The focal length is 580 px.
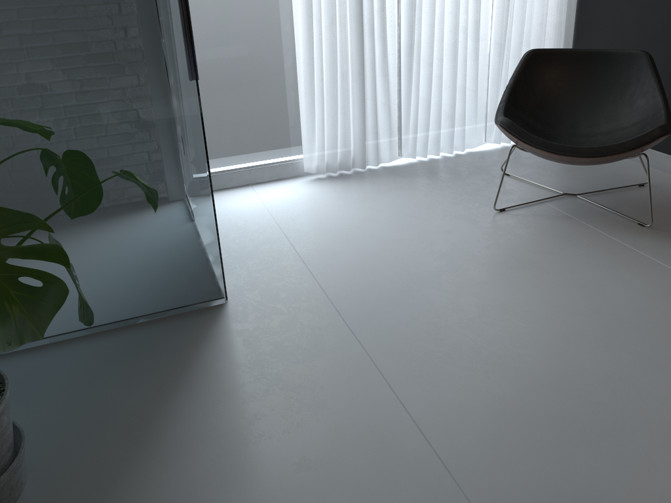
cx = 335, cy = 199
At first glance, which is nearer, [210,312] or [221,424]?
[221,424]

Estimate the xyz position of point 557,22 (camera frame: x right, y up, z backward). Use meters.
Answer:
(1.39, 1.11, -3.61)

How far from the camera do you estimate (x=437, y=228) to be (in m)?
2.69

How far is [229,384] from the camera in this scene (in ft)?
5.76

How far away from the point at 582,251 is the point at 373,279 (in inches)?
35.5

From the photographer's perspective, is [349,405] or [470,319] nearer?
[349,405]

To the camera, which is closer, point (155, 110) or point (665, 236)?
point (155, 110)

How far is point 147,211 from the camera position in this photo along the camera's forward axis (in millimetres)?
1960

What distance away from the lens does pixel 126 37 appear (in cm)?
175

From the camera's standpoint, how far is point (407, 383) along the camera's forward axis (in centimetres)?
172

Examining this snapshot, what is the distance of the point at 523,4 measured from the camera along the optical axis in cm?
345

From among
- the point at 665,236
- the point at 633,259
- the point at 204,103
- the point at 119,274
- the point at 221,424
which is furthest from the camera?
the point at 204,103

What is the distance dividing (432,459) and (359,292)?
32.3 inches

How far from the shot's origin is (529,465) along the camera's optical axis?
1424 millimetres

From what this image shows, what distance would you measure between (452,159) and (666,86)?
1212 millimetres

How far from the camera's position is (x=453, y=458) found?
1457 mm

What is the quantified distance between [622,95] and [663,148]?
0.52m

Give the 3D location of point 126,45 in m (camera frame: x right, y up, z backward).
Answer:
(-0.64, 0.47, -1.76)

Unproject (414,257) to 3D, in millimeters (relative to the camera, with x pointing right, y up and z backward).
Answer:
(333, -244, -2438)

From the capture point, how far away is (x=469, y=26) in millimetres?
3432

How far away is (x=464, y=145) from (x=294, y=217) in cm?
136

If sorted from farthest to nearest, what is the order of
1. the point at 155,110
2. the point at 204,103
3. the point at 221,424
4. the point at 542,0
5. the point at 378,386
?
the point at 542,0 → the point at 204,103 → the point at 155,110 → the point at 378,386 → the point at 221,424

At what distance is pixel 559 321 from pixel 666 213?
1151 mm
